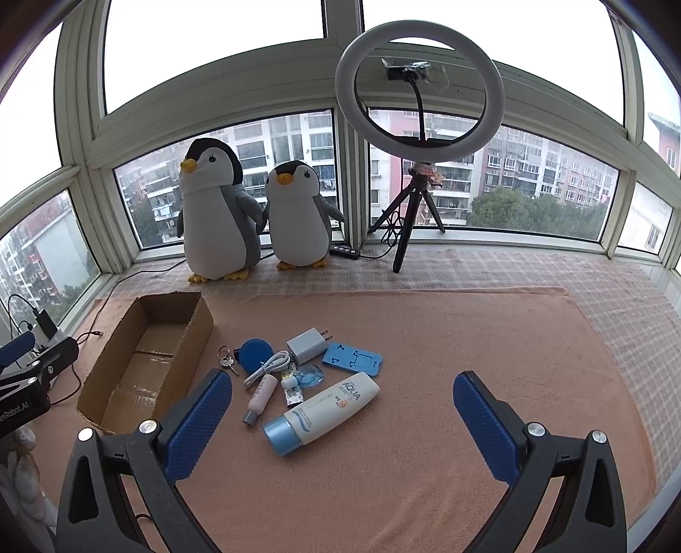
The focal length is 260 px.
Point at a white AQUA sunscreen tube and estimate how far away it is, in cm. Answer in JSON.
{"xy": [321, 412], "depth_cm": 26.9}
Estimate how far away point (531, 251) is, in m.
0.570
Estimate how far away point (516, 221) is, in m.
0.589
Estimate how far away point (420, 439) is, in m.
0.260
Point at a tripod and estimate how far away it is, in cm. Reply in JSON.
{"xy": [419, 98], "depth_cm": 31.7}
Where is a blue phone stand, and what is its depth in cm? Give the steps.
Location: (350, 360)
Endpoints: (325, 351), (380, 367)
Apparent size = sqrt((380 - 325)^2 + (367 - 351)^2) = 57 px
True size: about 7.8 cm
Distance from the camera = focal length * true size / apparent size = 260 * 7.8 / 57 = 35.6 cm
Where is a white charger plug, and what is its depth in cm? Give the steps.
Location: (304, 342)
Endpoints: (303, 332), (317, 356)
Apparent size = sqrt((317 - 303)^2 + (356 - 332)^2) = 28 px
True size: about 3.9 cm
Distance from the camera = focal length * true size / apparent size = 260 * 3.9 / 28 = 36.2 cm
